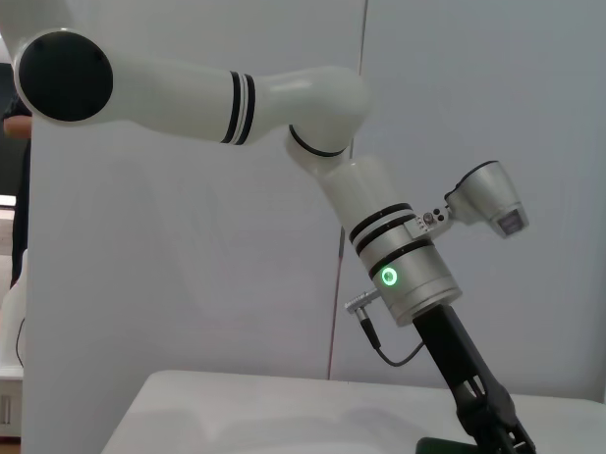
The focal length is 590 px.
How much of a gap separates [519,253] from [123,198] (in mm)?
489

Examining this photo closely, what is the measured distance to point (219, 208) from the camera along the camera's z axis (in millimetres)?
715

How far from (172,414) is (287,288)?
0.675 feet

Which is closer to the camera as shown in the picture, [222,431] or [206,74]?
[206,74]

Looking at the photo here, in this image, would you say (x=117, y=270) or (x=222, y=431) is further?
(x=117, y=270)

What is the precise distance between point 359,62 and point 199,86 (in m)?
0.338

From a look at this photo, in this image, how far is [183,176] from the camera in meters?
0.709

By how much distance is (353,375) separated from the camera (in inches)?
29.21

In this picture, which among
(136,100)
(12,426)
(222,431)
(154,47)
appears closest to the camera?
(136,100)

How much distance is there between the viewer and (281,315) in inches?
28.73

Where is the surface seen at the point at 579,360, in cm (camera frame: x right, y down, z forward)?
(35.3, 17.0, 76.3)

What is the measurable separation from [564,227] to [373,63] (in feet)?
1.029

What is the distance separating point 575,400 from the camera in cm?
74.1

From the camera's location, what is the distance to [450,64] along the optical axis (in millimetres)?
717

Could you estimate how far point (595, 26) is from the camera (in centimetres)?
72.3

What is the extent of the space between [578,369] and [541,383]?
0.052 metres

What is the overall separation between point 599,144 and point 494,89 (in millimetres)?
150

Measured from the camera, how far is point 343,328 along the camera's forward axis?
739mm

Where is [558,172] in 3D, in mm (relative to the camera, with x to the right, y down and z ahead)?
(316, -68, 740)

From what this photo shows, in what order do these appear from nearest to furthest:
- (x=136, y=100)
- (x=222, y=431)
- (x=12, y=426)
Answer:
(x=136, y=100) < (x=222, y=431) < (x=12, y=426)

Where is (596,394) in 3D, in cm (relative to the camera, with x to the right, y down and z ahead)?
(37.5, 21.5, 76.4)

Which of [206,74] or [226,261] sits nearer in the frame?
[206,74]

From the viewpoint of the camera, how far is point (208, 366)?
0.730 m
